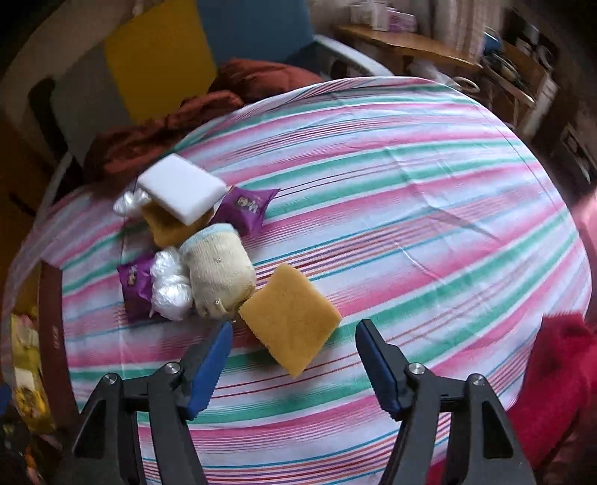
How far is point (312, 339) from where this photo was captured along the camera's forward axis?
150mm

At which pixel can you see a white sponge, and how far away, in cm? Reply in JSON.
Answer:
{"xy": [183, 190], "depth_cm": 20.2}

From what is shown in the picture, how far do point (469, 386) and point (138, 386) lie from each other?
0.12m

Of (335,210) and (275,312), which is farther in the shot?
(335,210)

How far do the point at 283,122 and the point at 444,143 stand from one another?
247mm

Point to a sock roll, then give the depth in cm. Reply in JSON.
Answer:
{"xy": [220, 272], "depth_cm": 16.8}

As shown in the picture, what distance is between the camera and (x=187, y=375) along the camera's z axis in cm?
7.0

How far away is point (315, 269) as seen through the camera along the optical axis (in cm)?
20.4

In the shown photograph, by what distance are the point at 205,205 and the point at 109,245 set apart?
17.9 cm

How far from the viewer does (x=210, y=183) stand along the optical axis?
0.21m

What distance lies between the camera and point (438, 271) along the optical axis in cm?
18.8

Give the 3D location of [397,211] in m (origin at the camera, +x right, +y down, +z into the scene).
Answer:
(0.109, -0.052, 0.219)

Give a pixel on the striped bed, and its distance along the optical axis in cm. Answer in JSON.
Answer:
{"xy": [410, 187], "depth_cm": 23.0}

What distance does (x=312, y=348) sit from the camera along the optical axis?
0.485 ft

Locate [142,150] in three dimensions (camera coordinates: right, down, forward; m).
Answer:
(-0.244, -0.180, 0.283)

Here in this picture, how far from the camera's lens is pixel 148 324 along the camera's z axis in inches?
7.74

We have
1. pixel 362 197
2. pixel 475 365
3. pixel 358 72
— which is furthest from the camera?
pixel 358 72

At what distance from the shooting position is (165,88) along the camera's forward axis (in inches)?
22.11

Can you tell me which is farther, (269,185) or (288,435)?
(269,185)

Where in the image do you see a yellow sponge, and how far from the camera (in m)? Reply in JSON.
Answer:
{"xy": [291, 317], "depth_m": 0.155}

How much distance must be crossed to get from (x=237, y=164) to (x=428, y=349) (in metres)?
0.29
